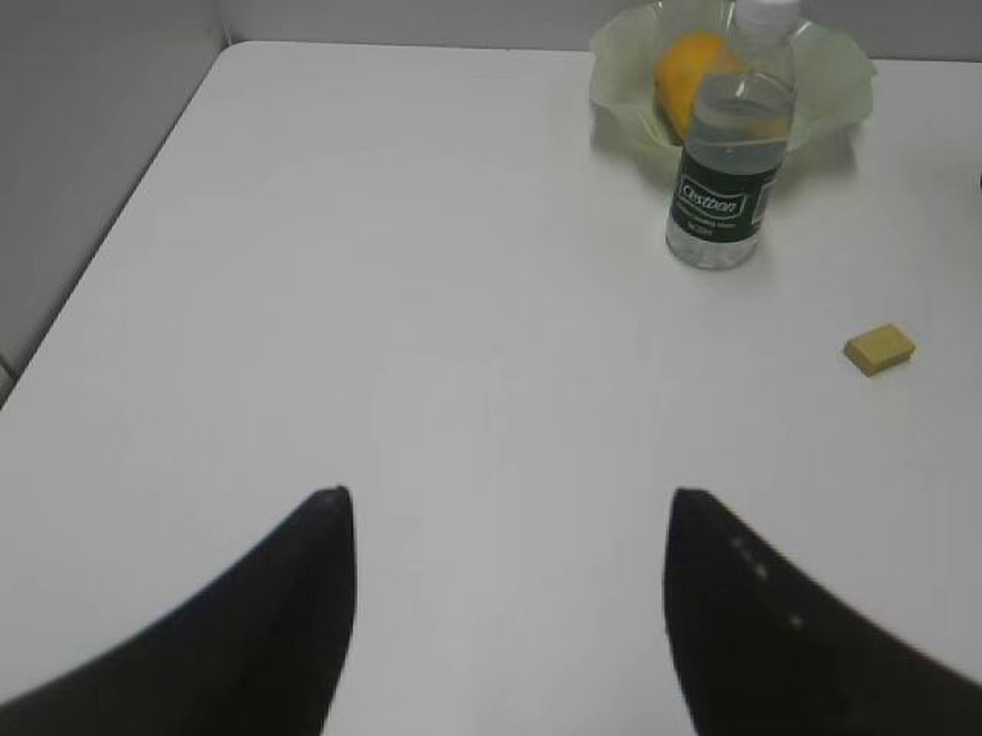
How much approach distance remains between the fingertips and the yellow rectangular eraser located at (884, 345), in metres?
About 0.304 metres

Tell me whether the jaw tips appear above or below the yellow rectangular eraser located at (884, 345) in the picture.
Below

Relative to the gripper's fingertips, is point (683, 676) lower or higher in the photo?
Lower

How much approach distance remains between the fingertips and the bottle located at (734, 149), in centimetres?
About 33.9 centimetres

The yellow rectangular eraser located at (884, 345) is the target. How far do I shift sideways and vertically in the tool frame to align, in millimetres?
Right 220 millimetres, then down 86 millimetres

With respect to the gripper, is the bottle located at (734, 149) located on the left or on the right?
Right

